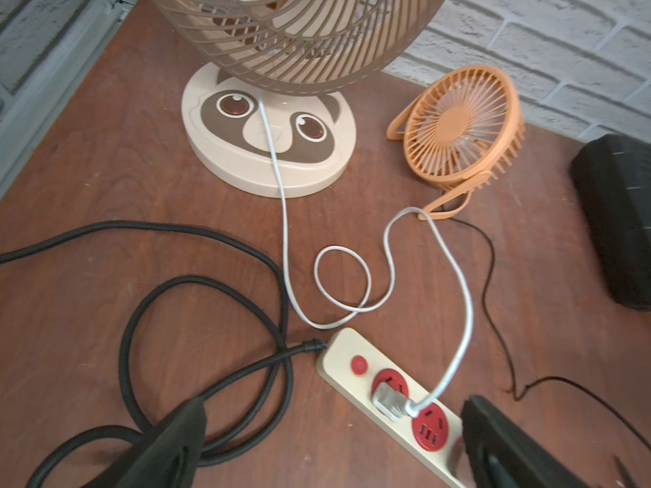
What's the distance from my viewpoint to the spot at (246, 109)? Answer in cm. Format: JSON -> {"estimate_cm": 33}
How much farther off is the spot at (408, 194) than the spot at (351, 440)? Answer in cm. Format: JSON -> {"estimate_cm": 13}
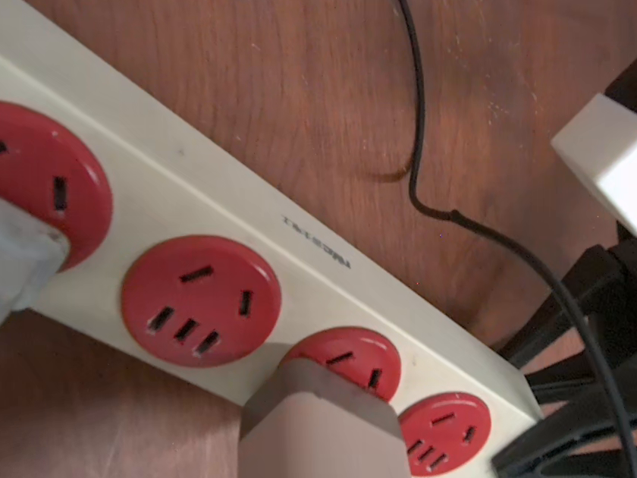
What's the distance from my viewpoint to the spot at (348, 424)? Answer in cm. Format: JSON -> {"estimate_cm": 13}
How much farther off is the spot at (510, 218) than the spot at (295, 268)? Answer in cm. Format: JSON -> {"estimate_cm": 10}
